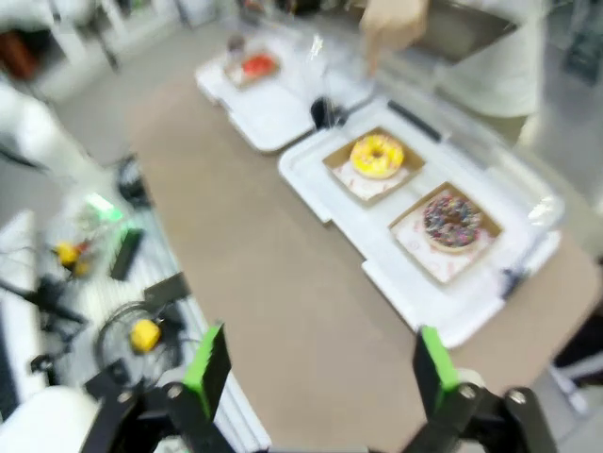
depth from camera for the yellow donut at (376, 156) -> ~605 mm
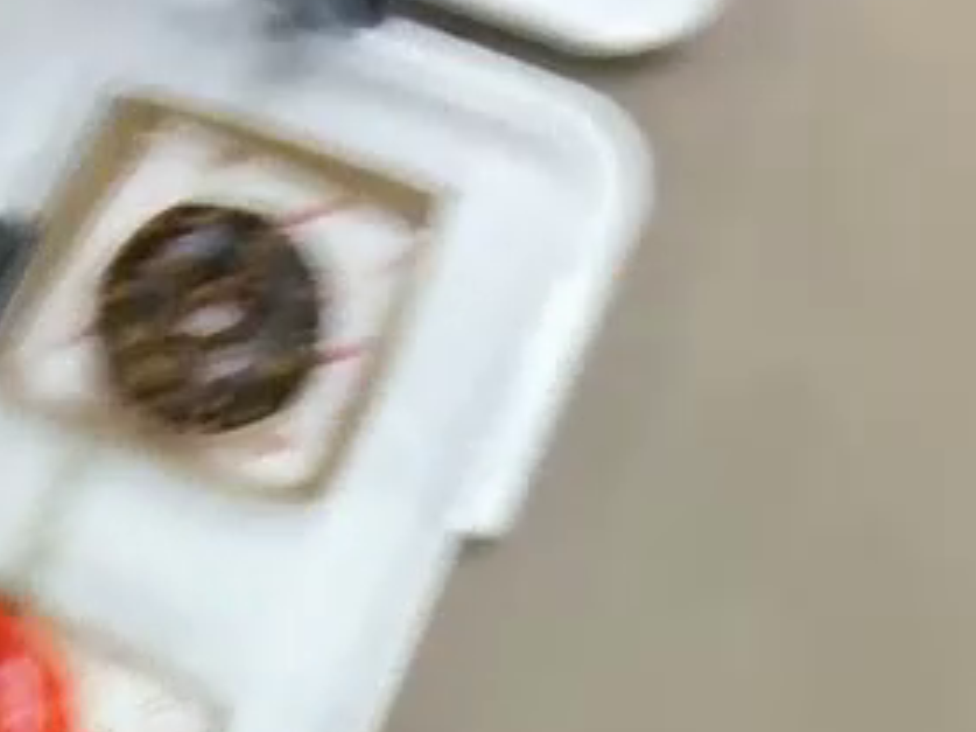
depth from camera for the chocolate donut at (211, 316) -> ~459 mm
